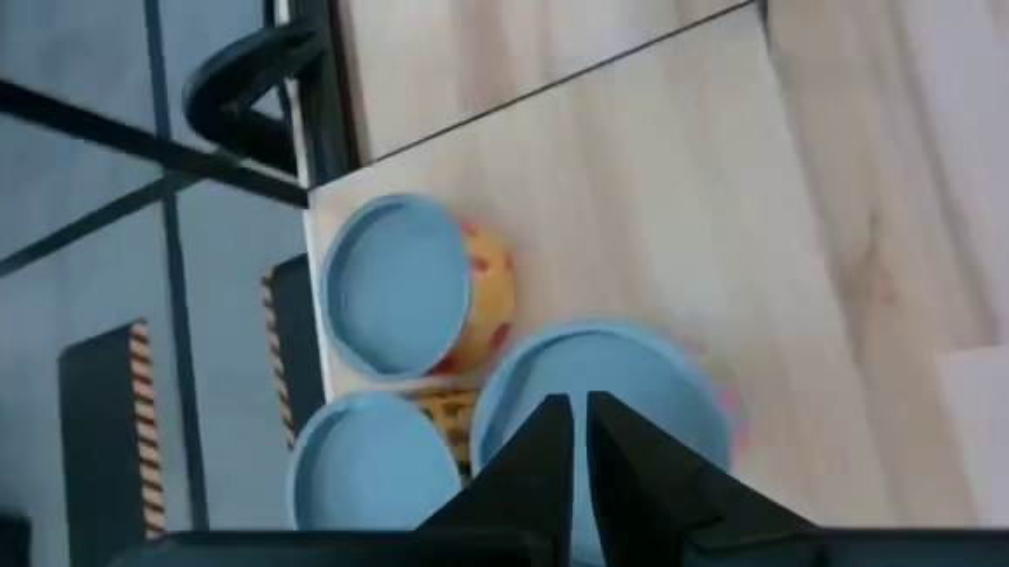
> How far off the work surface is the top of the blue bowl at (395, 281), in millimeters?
30
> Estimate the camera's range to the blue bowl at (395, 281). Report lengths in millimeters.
199
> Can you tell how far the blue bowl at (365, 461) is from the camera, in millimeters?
168
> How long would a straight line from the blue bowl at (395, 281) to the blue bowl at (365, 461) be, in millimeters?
64
